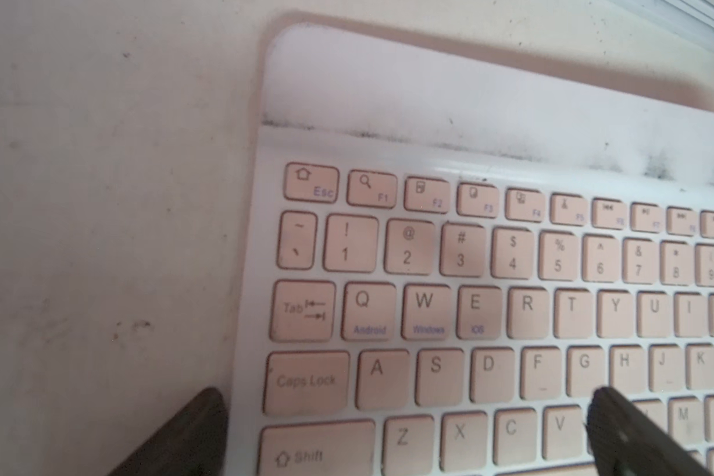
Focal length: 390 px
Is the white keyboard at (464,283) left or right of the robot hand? Right.
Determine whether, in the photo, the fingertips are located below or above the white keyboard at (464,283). Below.
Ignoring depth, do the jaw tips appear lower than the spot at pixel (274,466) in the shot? No.
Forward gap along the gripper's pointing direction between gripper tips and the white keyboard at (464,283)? Around 2.6 centimeters.
